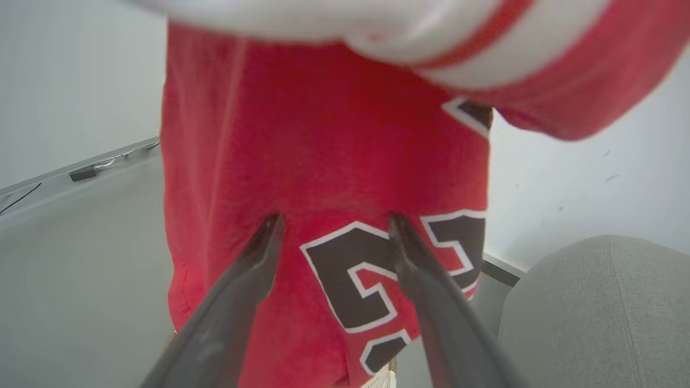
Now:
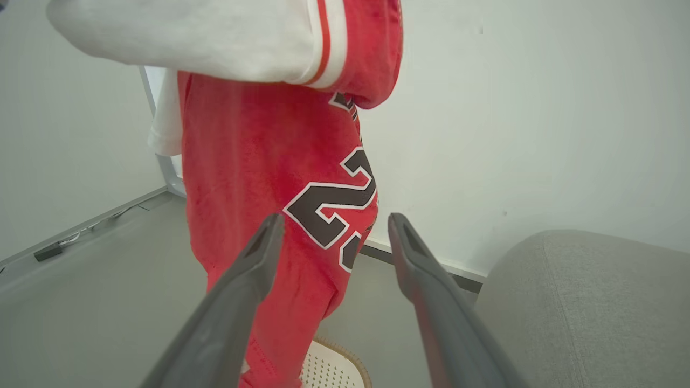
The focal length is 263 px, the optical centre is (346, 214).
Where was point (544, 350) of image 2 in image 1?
[599, 363]
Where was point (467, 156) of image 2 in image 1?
[537, 137]
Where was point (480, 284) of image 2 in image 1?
[516, 279]
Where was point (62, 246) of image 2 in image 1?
[96, 169]
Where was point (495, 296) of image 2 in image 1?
[539, 294]
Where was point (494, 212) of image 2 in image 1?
[550, 204]
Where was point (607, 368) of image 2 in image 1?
out of view
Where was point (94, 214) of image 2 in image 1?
[128, 142]
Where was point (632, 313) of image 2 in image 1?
out of view
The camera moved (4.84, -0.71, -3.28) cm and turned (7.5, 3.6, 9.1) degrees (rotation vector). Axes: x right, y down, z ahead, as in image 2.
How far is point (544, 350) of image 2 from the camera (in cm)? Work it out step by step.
Same point in image 1: (599, 363)
Lens distortion: too large to triangulate
Depth by eye ≈ 28.6 cm
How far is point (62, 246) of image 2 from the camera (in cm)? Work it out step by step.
Same point in image 1: (96, 169)
Lens distortion: too large to triangulate
Depth by eye ≈ 70.0 cm
